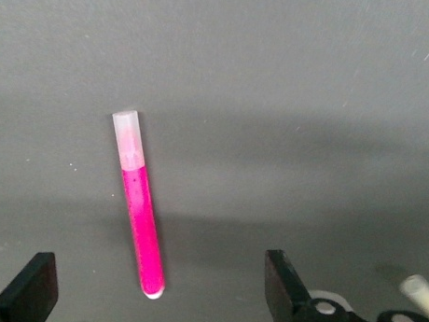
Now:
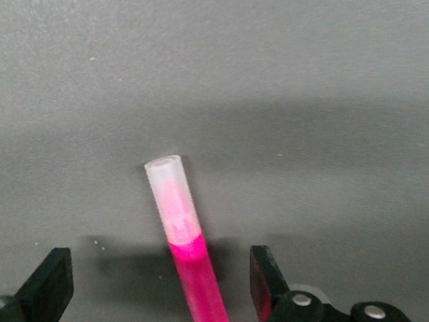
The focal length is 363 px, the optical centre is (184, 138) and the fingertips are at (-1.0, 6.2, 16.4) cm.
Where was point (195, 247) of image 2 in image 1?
[139, 175]
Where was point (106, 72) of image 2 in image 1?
[95, 46]
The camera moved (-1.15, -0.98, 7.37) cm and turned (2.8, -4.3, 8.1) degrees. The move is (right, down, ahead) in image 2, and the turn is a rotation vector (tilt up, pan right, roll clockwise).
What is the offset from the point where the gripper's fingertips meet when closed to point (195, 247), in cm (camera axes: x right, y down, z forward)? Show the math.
Same point in image 1: (139, 175)
Lens distortion: small
With the camera's turn undone = (139, 175) rotated by (-2.8, 4.3, -8.1) degrees = (173, 197)
Shift in y = 197 - 247 = -50 px
Pixels from centre = 197 - 138 = 59 px
Depth = (focal length · move down - pixels from centre · move ahead) / shift = (363 · (-0.98) - 59 · 7.37) / (-50) = (-355.74 - 434.83) / (-50) = -790.57 / (-50) = 15.8 cm
Right of the camera = (x - centre x) · depth / focal length = (195 - 184) · 15.8 / 363 = 0.5 cm
Down from the camera = (y - centre y) · depth / focal length = (247 - 138) · 15.8 / 363 = 4.7 cm
Offset = (right, down, depth) - fingertips = (0.5, 4.7, 15.8) - (-1.0, 6.2, 16.4) = (1.5, -1.5, -0.6) cm
Between the fingers? maybe
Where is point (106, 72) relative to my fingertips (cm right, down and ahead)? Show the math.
Same point in image 1: (95, 46)
Lens distortion: small
With the camera's turn undone = (95, 46) rotated by (-2.8, 4.3, -8.1) degrees = (114, 77)
Shift in x = 114 - 106 = 8 px, too small to triangulate
Depth by eye ≈ 14.8 cm
Right of the camera = (x - centre x) · depth / focal length = (106 - 184) · 14.8 / 363 = -3.2 cm
Down from the camera = (y - centre y) · depth / focal length = (72 - 138) · 14.8 / 363 = -2.7 cm
Offset = (right, down, depth) - fingertips = (-3.2, -2.7, 14.8) - (-1.0, 6.2, 16.4) = (-2.2, -8.9, -1.6) cm
Between the fingers? no
